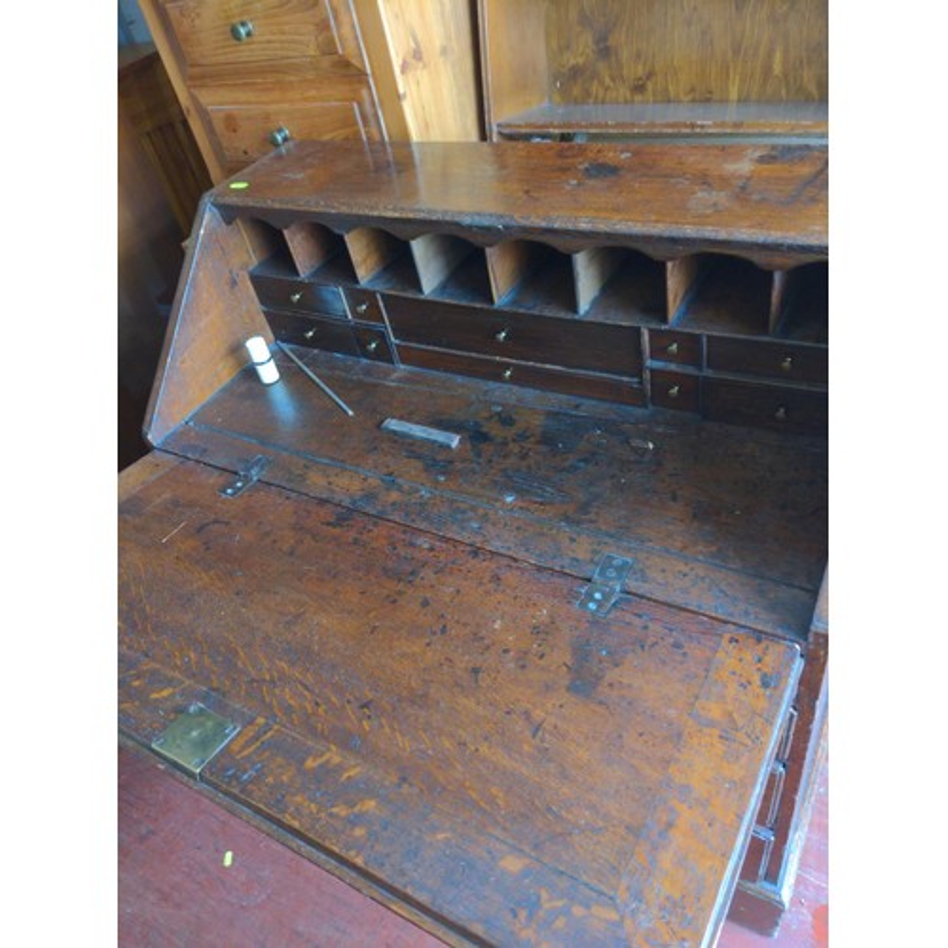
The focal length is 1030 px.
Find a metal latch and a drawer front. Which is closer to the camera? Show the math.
Metal latch: pixel (194, 738), depth ≈ 103.6 cm
Drawer front: pixel (516, 336), depth ≈ 130.4 cm
Compare the depths: 103.6 < 130.4
Closer: metal latch
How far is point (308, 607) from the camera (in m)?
1.127
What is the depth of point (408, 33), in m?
1.499
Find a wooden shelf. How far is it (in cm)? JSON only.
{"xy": [672, 118], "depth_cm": 153.6}
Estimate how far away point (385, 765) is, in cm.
97.7
